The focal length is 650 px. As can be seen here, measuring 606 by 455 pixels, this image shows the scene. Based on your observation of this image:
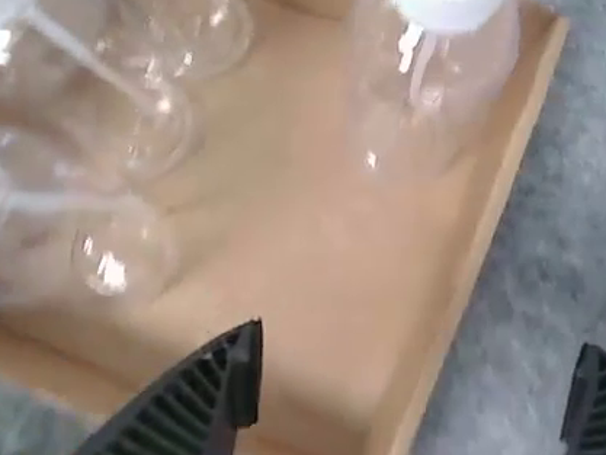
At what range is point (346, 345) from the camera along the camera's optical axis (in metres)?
0.23

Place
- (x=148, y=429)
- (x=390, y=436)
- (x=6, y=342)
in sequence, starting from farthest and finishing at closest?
1. (x=6, y=342)
2. (x=390, y=436)
3. (x=148, y=429)

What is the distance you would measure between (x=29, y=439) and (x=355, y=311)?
12.3 cm

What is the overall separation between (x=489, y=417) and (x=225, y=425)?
0.474 feet

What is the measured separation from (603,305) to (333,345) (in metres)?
0.10

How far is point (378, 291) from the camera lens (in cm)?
23.8

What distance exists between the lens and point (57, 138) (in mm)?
255

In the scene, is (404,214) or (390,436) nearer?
(390,436)

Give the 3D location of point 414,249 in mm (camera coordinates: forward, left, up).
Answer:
(240, -41, -8)

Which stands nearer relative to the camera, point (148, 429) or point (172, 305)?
point (148, 429)

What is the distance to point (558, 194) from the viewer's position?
0.792 ft

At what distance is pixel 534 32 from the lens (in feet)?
0.71

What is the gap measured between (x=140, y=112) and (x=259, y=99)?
0.05 metres

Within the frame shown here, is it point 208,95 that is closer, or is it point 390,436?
point 390,436

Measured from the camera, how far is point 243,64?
25.9 cm

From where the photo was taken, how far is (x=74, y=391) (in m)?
0.21

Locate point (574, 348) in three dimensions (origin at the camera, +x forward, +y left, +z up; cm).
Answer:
(23.0, -9.8, -4.3)

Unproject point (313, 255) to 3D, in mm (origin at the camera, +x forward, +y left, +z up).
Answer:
(243, -4, -10)

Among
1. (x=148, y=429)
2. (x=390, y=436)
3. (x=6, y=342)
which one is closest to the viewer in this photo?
(x=148, y=429)

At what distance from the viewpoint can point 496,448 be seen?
8.88 inches

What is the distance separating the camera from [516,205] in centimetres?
24.2

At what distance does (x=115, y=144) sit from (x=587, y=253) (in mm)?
182

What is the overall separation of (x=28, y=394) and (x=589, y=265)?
20.7 cm
